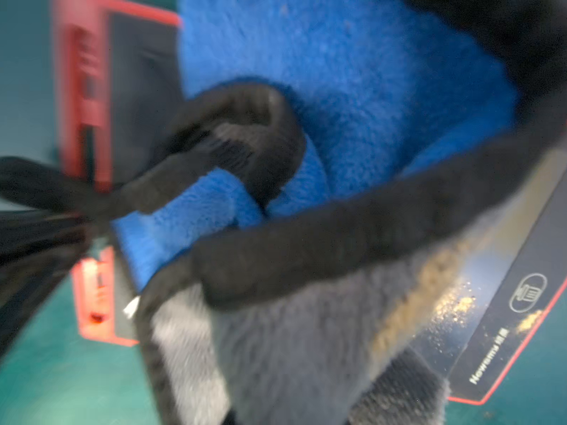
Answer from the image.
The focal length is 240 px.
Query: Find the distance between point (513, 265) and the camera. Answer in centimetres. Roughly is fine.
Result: 12 centimetres
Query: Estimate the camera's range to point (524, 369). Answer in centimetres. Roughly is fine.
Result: 14 centimetres
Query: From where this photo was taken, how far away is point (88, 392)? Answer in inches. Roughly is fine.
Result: 6 inches
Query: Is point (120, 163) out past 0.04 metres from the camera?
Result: yep
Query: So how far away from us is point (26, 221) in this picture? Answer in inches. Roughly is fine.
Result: 3 inches
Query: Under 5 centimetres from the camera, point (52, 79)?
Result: nope
